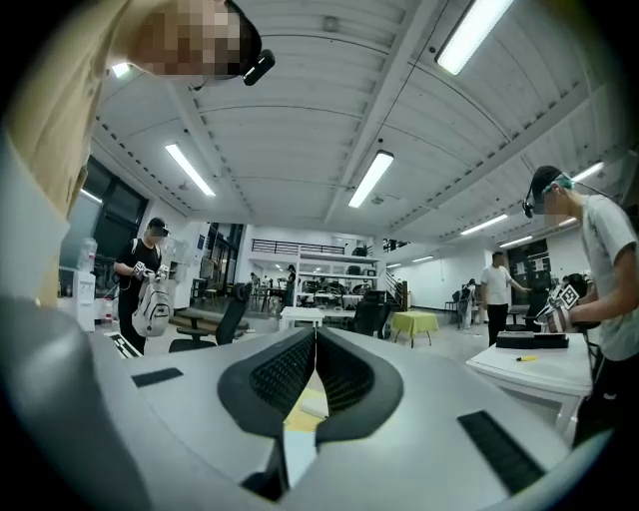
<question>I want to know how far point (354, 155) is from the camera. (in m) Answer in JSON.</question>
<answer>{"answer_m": 1.69}</answer>
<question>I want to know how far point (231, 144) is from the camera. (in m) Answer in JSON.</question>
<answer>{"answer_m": 1.72}</answer>
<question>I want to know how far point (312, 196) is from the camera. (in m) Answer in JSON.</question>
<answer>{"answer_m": 3.03}</answer>
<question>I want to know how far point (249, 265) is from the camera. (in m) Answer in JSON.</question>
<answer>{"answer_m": 4.99}</answer>
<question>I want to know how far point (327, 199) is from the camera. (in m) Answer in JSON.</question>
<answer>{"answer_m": 3.10}</answer>
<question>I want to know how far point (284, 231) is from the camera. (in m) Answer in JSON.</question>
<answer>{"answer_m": 5.68}</answer>
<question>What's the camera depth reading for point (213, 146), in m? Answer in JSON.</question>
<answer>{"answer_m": 1.66}</answer>
